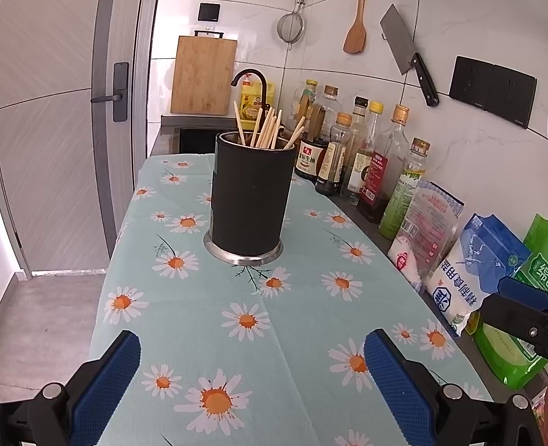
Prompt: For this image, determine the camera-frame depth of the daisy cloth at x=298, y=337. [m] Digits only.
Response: 0.287

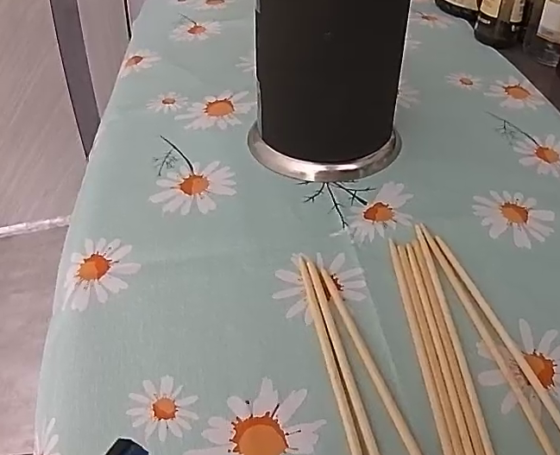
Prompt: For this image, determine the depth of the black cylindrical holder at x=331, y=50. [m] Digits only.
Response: 0.327

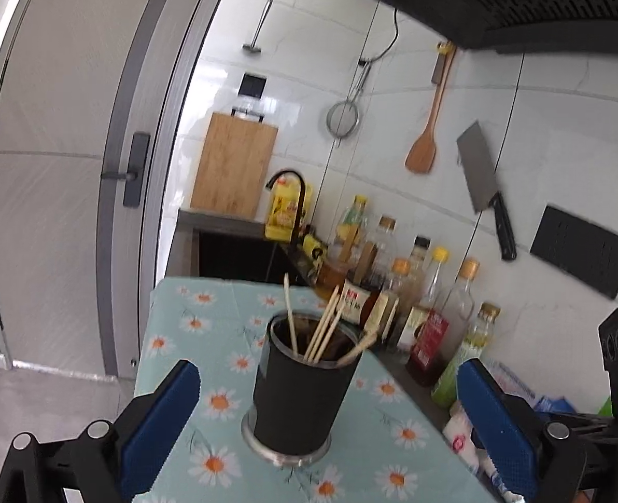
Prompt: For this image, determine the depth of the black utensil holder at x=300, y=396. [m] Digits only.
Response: 0.300

